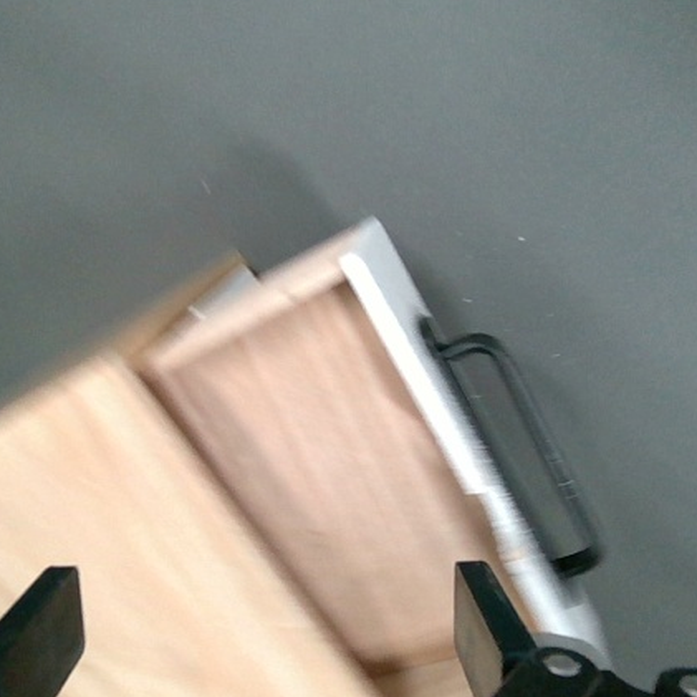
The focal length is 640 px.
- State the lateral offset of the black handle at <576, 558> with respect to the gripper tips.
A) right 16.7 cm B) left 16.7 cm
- A) right 16.7 cm
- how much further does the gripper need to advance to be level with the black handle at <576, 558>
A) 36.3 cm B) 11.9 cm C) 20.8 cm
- C) 20.8 cm
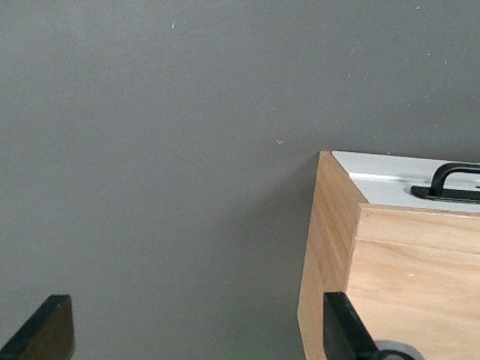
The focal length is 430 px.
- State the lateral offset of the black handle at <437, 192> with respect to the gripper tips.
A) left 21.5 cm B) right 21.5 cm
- B) right 21.5 cm
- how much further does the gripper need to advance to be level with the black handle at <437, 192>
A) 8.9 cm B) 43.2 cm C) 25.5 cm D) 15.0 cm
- C) 25.5 cm
